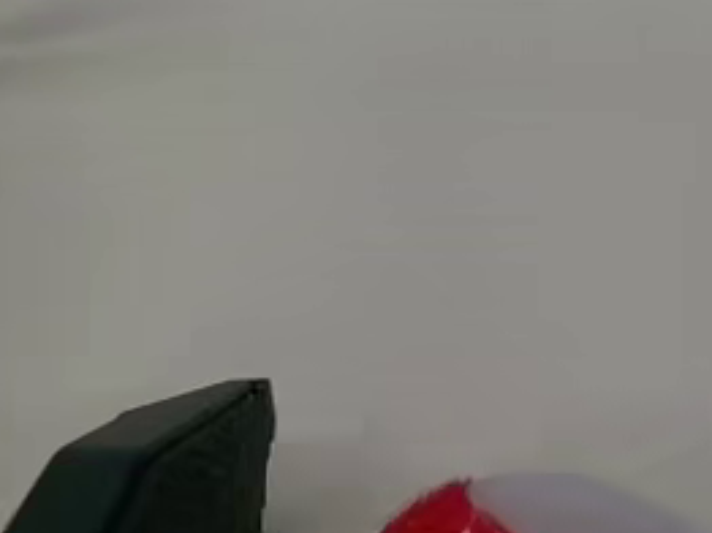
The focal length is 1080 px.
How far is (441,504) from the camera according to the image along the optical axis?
84 mm

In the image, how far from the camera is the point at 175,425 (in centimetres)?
8.3

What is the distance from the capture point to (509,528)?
3.20 inches

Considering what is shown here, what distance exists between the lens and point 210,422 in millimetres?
85
